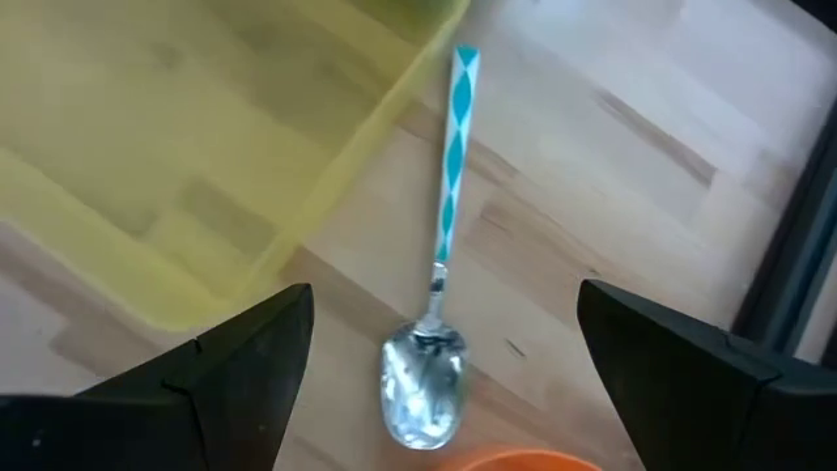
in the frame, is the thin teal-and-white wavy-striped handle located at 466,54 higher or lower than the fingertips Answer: Higher
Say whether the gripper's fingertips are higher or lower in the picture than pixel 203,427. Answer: Higher
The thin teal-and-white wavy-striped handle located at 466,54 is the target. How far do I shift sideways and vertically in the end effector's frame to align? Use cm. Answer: Right by 1.7 cm, up by 6.7 cm
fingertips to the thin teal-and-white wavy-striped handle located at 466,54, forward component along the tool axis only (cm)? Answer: Approx. 16.6 cm
